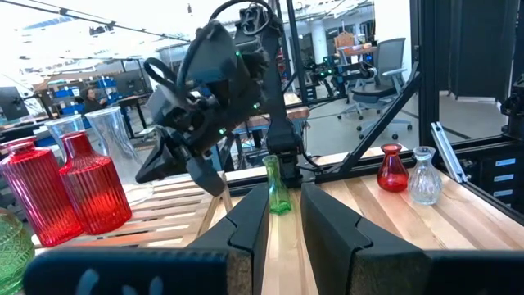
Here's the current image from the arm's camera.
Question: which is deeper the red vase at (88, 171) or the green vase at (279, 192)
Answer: The green vase.

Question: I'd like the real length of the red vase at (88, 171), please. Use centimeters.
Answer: About 13.0cm.

